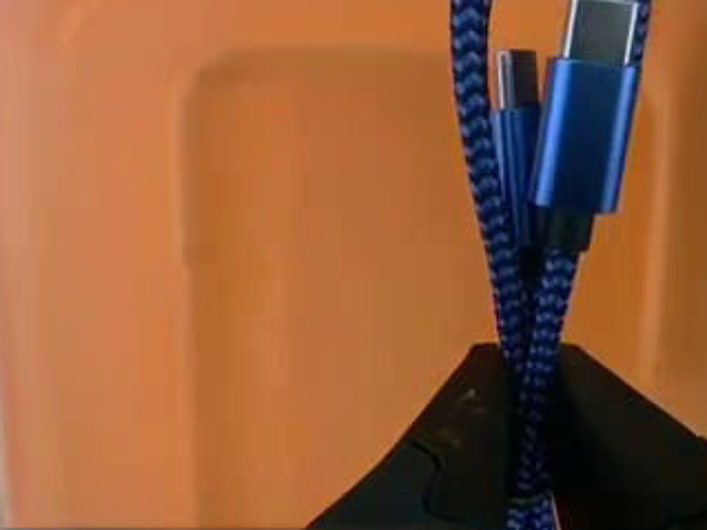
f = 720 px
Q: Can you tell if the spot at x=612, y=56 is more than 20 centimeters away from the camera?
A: No.
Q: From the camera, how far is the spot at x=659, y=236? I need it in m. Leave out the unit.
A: 0.166
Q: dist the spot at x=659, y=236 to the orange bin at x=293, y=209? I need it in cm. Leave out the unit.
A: 8.8
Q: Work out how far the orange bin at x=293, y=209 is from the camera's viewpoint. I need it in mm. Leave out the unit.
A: 169
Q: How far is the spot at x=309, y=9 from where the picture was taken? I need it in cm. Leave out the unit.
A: 16.0
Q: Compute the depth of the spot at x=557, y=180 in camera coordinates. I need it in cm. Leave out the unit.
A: 8.8
